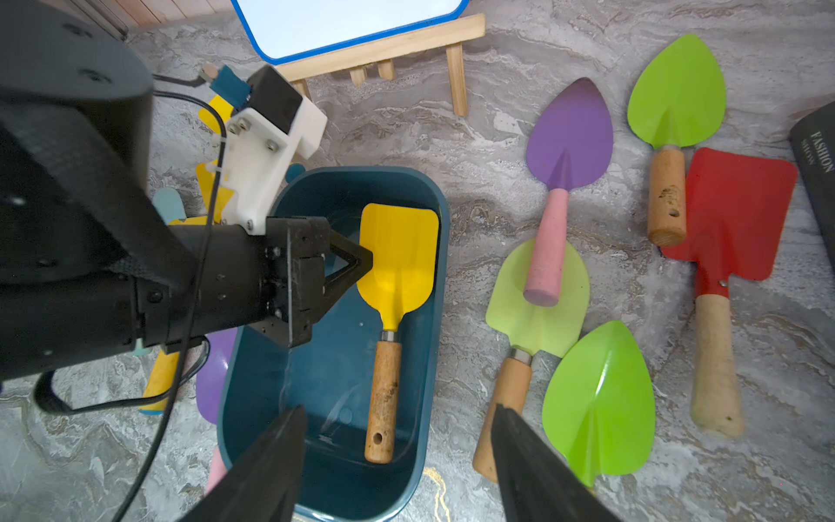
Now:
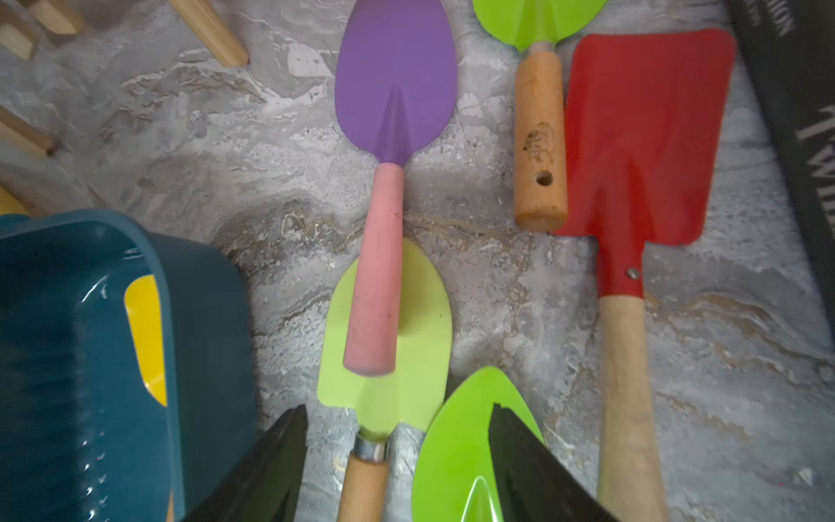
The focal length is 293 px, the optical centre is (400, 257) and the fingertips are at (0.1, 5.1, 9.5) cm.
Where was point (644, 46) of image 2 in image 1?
[738, 161]
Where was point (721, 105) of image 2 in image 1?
[786, 204]
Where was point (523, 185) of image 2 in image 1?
[658, 215]
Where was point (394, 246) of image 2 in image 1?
[563, 235]
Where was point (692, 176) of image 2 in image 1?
[765, 241]
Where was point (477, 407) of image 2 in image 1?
[604, 344]
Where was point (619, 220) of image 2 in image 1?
[714, 254]
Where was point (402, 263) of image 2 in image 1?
[565, 246]
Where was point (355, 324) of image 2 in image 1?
[540, 268]
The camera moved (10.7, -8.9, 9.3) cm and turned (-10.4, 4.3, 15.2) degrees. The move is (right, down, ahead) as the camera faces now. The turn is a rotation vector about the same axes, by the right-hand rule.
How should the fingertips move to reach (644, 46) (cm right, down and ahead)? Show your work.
Same point in image 1: (738, 161)
Lens distortion: small, but non-square pixels can throw off triangulation
Depth: about 13.9 cm
Right of the camera: about 11.7 cm
Down from the camera: about -9.4 cm
Offset = (right, down, depth) - fingertips = (11.7, -9.4, 13.9) - (0.1, 5.1, 9.5) = (11.6, -14.5, 4.4) cm
Between the fingers? no
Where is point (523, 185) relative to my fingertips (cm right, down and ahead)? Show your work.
Same point in image 1: (658, 215)
Lens distortion: small
With the camera's turn undone = (658, 215) rotated by (10.4, -4.3, -15.2) degrees = (610, 99)
Shift in x = 610 - 523 = 87 px
Pixels from centre = 610 - 400 = 210 px
Depth = (focal length * move right - pixels from centre * move ahead) / shift = (293 * 10.7 - 210 * 9.3) / 87 = (3135.1 - 1953) / 87 = 1182.1 / 87 = 13.6 cm
Right of the camera: about 5.8 cm
Down from the camera: about -3.2 cm
Offset = (right, down, depth) - fingertips = (5.8, -3.2, 13.6) - (0.1, 5.1, 9.5) = (5.7, -8.3, 4.1) cm
Between the fingers? no
